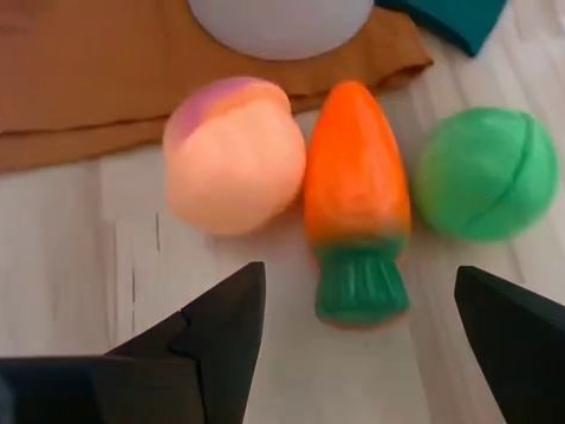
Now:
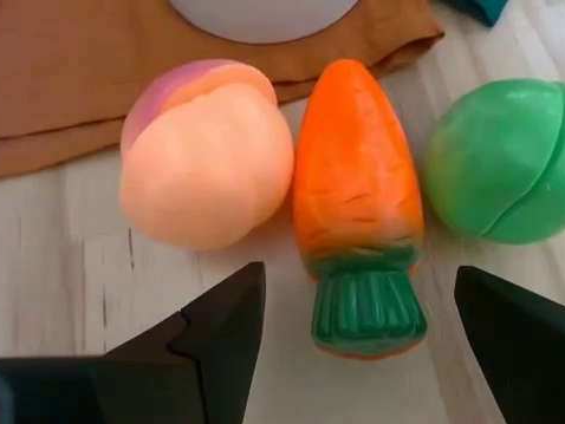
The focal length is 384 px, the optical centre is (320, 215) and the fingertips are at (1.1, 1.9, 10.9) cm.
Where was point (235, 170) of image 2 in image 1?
[261, 172]
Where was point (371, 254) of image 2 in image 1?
[367, 243]
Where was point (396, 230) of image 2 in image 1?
[389, 225]
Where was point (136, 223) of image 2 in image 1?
[179, 213]
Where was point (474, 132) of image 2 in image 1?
[455, 149]
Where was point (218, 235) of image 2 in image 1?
[244, 223]
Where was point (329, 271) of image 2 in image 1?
[332, 255]
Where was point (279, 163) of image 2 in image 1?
[294, 167]
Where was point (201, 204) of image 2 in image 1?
[232, 198]
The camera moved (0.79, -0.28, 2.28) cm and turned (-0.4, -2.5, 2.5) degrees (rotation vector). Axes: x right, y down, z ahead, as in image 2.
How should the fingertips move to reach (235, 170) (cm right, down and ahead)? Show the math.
In image 1: (261, 172)
Lens distortion: small
Without the rotation = (261, 172) rotated by (0.4, 2.5, -2.5) degrees = (276, 172)
Parallax in x = 276 − 235 = 41 px
Pixels from centre = 276 − 320 = -44 px
Depth = (focal length × move right − pixels from centre × move ahead) ÷ parallax = (384 × 0.79 − (-44) × 2.28) ÷ 41 = (303.36 − (-100.32)) ÷ 41 = 403.68 ÷ 41 = 9.8 cm
Right of the camera = (x − centre x) × depth ÷ focal length = (235 − 320) × 9.8 ÷ 384 = -2.2 cm
Down from the camera = (y − centre y) × depth ÷ focal length = (170 − 215) × 9.8 ÷ 384 = -1.1 cm
Offset = (right, down, depth) − fingertips = (-2.2, -1.1, 9.8) − (1.1, 1.9, 10.9) = (-3.3, -3.0, -1.1) cm
Between the fingers? no
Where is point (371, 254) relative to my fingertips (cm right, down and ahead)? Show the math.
In image 1: (367, 243)
Lens distortion: small
Without the rotation = (367, 243) rotated by (0.4, 2.5, -2.5) degrees = (385, 238)
Parallax in y = 238 − 254 = -16 px
Pixels from centre = 238 − 215 = 23 px
Depth = (focal length × move down − pixels from centre × move ahead) ÷ parallax = (384 × (-0.28) − 23 × 2.28) ÷ (-16) = (-107.52 − 52.44) ÷ (-16) = -159.96 ÷ (-16) = 10.0 cm
Right of the camera = (x − centre x) × depth ÷ focal length = (371 − 320) × 10.0 ÷ 384 = 1.3 cm
Down from the camera = (y − centre y) × depth ÷ focal length = (254 − 215) × 10.0 ÷ 384 = 1.0 cm
Offset = (right, down, depth) − fingertips = (1.3, 1.0, 10.0) − (1.1, 1.9, 10.9) = (0.2, -0.9, -0.9) cm
Between the fingers? maybe
